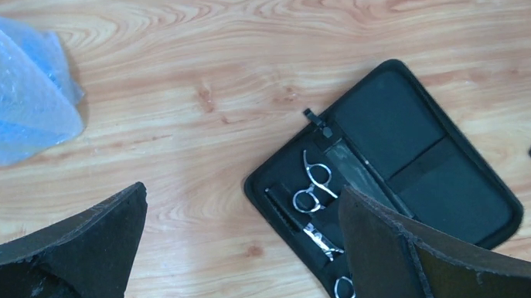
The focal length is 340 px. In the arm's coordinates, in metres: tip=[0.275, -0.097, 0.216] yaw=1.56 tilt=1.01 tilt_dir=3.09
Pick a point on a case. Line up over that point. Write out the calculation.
Case: at (392, 148)
Where the gripper would land: (228, 193)
Error right in the picture ≈ 0.172 m
Error up in the picture ≈ 0.050 m
Picture right, in the arm's axes = (cos(yaw), sin(yaw)) = (cos(1.56), sin(1.56)) = (0.011, 1.000)
Picture up, in the arm's axes = (-sin(yaw), cos(yaw)) = (-1.000, 0.011)
Move = error right · picture right + error up · picture up = 0.172 · (0.011, 1.000) + 0.050 · (-1.000, 0.011) = (-0.048, 0.173) m
Target = tip + move = (0.275, -0.097) + (-0.048, 0.173) = (0.227, 0.076) m
Length of the move = √((-0.048)² + 0.173²) = 0.180 m
Lined up before the move (within 0.02 m)? 0.180 ≥ 0.02, so no
